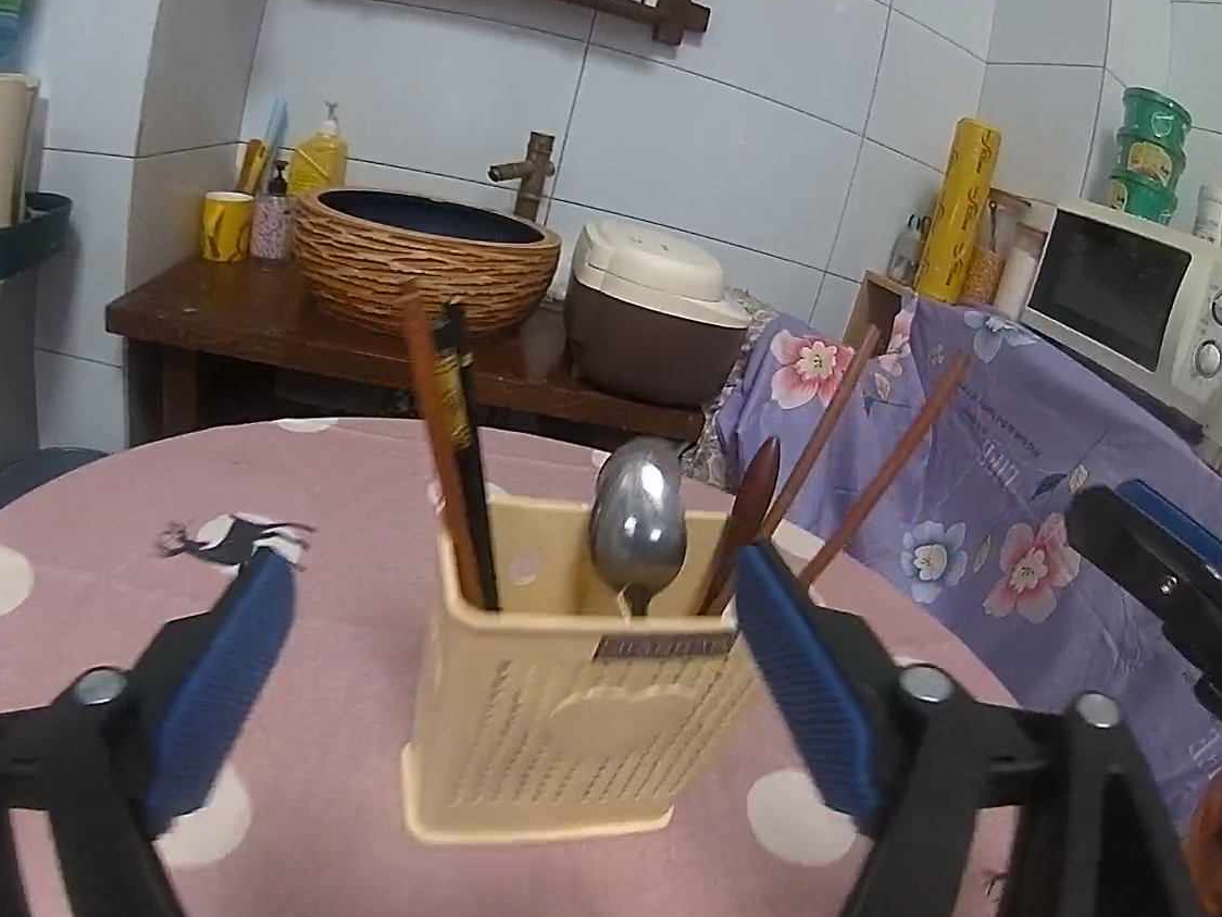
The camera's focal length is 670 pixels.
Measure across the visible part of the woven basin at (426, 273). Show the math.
Real size ≈ 34.9 cm
Edges: (292, 245), (545, 291)
Size in pixels = √((545 − 292)² + (291 − 245)²) = 257 px
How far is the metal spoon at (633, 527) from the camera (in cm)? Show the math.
Real size ≈ 3.8 cm
Edges: (588, 527), (686, 527)
Size in pixels = 686 − 588 = 98 px
Distance = focal length × real size / size in pixels = 670 × 3.8 / 98 = 26.0 cm
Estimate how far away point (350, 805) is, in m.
0.258
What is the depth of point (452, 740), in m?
0.218
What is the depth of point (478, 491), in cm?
22.8
